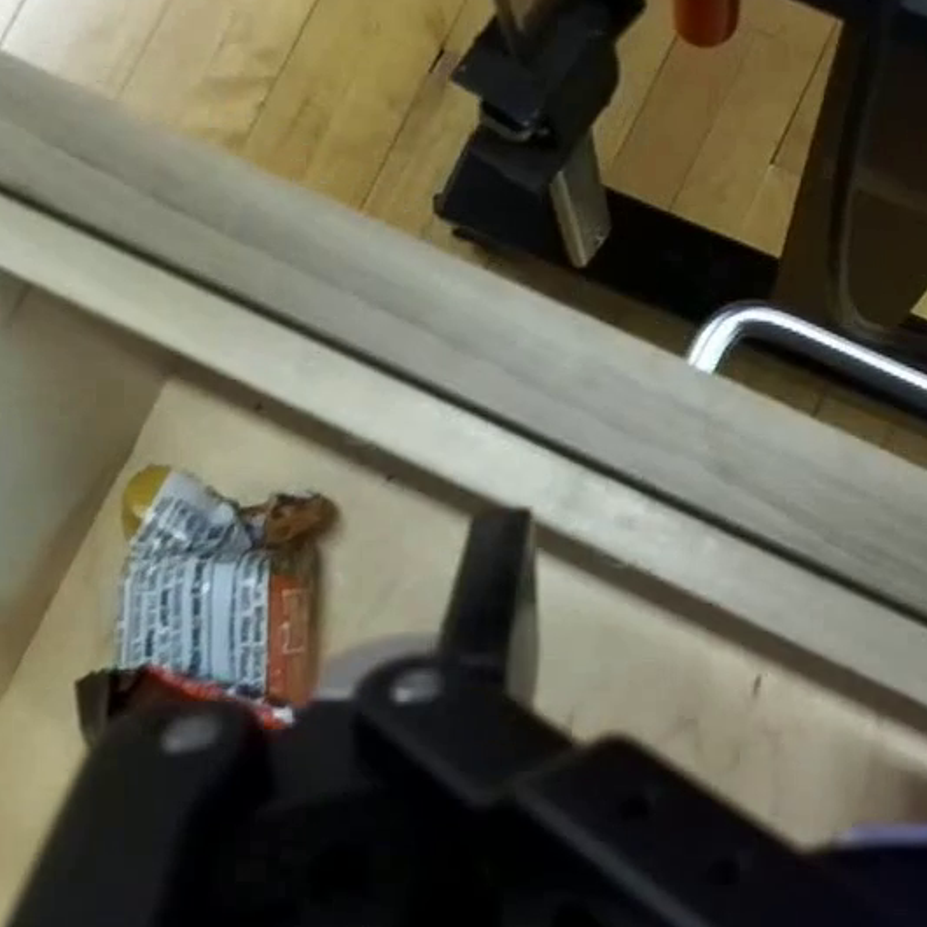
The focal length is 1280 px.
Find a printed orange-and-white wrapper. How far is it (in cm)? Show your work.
Location: (202, 618)
Edges: (121, 570), (320, 604)
Apparent size = √((320 - 121)² + (604 - 570)²) = 202 px
Real size ≈ 4.4 cm
Distance from the camera = focal length · real size / apparent size = 1280 · 4.4 / 202 = 27.9 cm
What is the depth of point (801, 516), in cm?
19.7
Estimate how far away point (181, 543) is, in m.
0.29
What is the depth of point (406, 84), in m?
1.07
